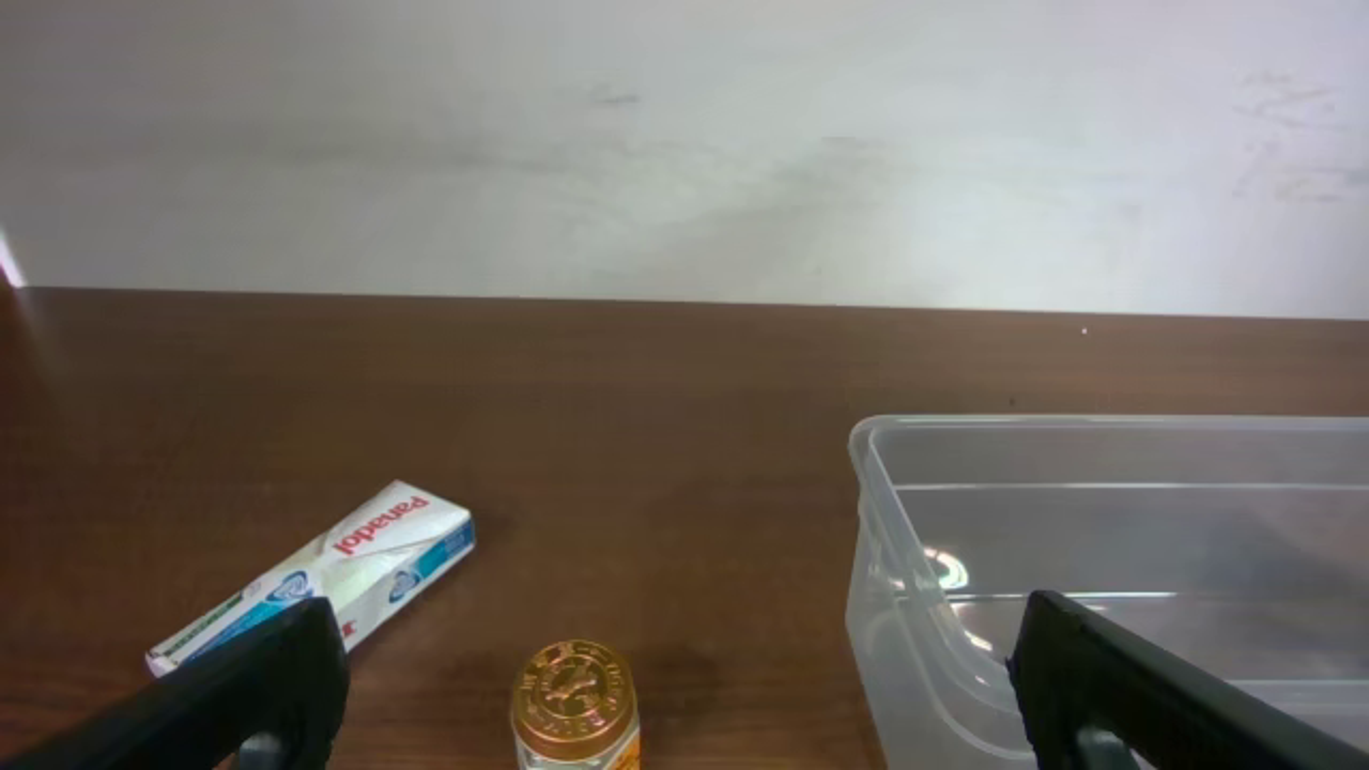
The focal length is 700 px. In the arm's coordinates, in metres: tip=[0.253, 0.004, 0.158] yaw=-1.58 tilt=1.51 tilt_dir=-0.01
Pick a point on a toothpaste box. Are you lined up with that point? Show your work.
Toothpaste box: pixel (396, 544)
Spot straight below the gripper: below the image
Offset right in the image: about -0.125 m
Offset up in the image: about 0.170 m
Image right, in the arm's axes = (cos(yaw), sin(yaw)) = (cos(-1.58), sin(-1.58)) = (-0.009, -1.000)
Image up, in the arm's axes = (-sin(yaw), cos(yaw)) = (1.000, -0.009)
Move = offset right * image right + offset up * image up = -0.125 * (-0.009, -1.000) + 0.170 * (1.000, -0.009) = (0.171, 0.123) m
Goal = tip + move = (0.253, 0.004) + (0.171, 0.123) = (0.424, 0.127) m
Distance to move = sqrt(0.171^2 + 0.123^2) = 0.211 m
Lined up (within 0.02 m)? 0.211 >= 0.02, so no
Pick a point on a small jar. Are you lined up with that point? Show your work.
Small jar: pixel (572, 713)
Spot straight below the gripper: below the image
Offset right in the image: about -0.031 m
Offset up in the image: about 0.073 m
Image right, in the arm's axes = (cos(yaw), sin(yaw)) = (cos(-1.58), sin(-1.58)) = (-0.009, -1.000)
Image up, in the arm's axes = (-sin(yaw), cos(yaw)) = (1.000, -0.009)
Move = offset right * image right + offset up * image up = -0.031 * (-0.009, -1.000) + 0.073 * (1.000, -0.009) = (0.073, 0.030) m
Goal = tip + move = (0.253, 0.004) + (0.073, 0.030) = (0.326, 0.034) m
Distance to move = sqrt(0.073^2 + 0.030^2) = 0.079 m
Lined up (within 0.02 m)? 0.079 >= 0.02, so no
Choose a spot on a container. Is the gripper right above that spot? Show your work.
Container: pixel (1186, 520)
Spot straight below the gripper: below the image
Offset right in the image: about 0.232 m
Offset up in the image: about 0.177 m
Image right, in the arm's axes = (cos(yaw), sin(yaw)) = (cos(-1.58), sin(-1.58)) = (-0.009, -1.000)
Image up, in the arm's axes = (-sin(yaw), cos(yaw)) = (1.000, -0.009)
Move = offset right * image right + offset up * image up = 0.232 * (-0.009, -1.000) + 0.177 * (1.000, -0.009) = (0.175, -0.234) m
Goal = tip + move = (0.253, 0.004) + (0.175, -0.234) = (0.428, -0.230) m
Distance to move = sqrt(0.175^2 + (-0.234)^2) = 0.292 m
Lined up (within 0.02 m)? 0.292 >= 0.02, so no
